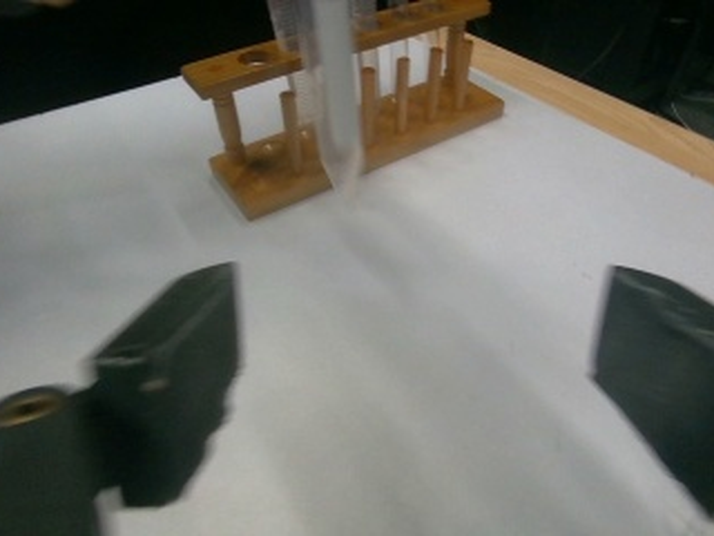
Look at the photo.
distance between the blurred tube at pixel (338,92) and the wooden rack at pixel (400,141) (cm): 22.5
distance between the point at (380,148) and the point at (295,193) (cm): 7.5
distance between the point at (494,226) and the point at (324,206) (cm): 11.7
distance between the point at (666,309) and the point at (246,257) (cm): 26.5
